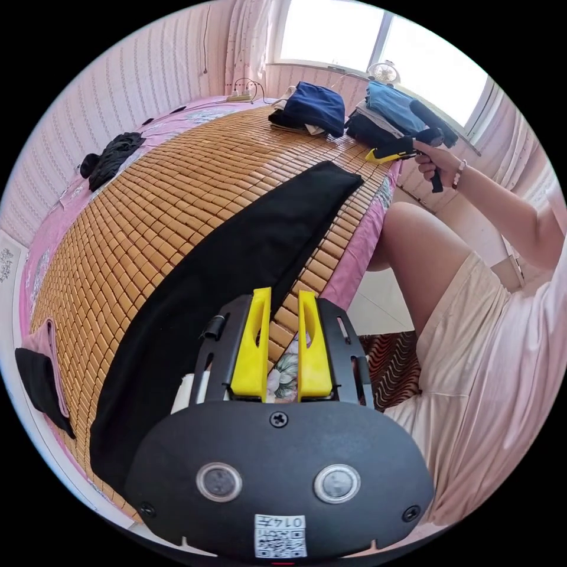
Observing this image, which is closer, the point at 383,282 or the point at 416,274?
the point at 416,274

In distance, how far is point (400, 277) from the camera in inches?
12.39

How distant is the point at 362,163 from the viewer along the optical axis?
16.15 inches

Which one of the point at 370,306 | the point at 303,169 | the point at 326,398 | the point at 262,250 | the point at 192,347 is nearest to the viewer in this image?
the point at 326,398

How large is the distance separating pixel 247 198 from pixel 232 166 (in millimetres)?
152

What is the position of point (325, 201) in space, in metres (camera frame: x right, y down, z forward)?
(0.083, -0.178, 0.308)

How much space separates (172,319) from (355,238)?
33.3 centimetres

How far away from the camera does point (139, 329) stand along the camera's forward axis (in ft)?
0.616

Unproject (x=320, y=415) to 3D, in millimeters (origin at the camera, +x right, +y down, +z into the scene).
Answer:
(12, 43, 46)

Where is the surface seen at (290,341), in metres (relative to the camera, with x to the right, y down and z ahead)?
(0.007, 0.070, 0.214)

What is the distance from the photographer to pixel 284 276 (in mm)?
242

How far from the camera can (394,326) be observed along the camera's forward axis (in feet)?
2.551

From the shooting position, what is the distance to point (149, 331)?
188 millimetres

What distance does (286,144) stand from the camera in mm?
402

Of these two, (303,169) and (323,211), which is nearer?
(323,211)

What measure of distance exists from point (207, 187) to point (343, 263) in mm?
332

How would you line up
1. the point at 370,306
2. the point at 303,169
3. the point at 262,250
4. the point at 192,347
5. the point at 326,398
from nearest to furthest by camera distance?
the point at 326,398
the point at 192,347
the point at 262,250
the point at 303,169
the point at 370,306

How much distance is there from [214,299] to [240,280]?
0.147 feet

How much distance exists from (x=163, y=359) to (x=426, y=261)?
451mm

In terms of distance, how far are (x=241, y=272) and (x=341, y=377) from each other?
20.3cm

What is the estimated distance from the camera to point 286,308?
230mm

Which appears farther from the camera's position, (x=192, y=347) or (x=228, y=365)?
(x=192, y=347)

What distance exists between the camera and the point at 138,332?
0.611 ft
